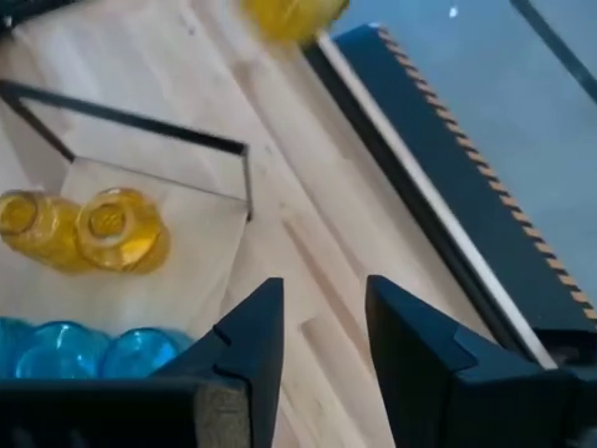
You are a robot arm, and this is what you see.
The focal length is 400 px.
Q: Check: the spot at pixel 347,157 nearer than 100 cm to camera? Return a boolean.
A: True
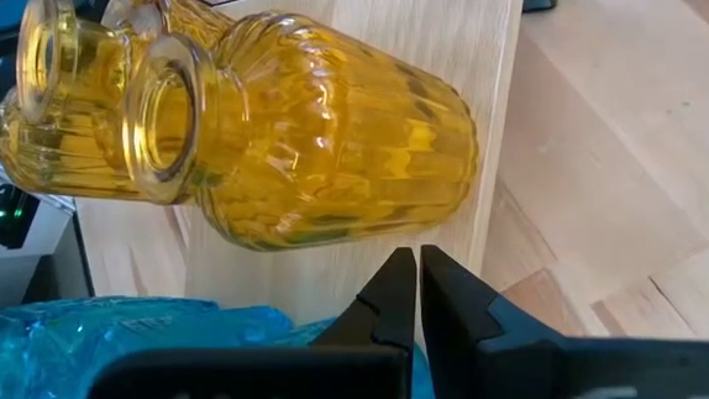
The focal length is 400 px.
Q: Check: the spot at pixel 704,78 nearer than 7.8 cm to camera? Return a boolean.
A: False
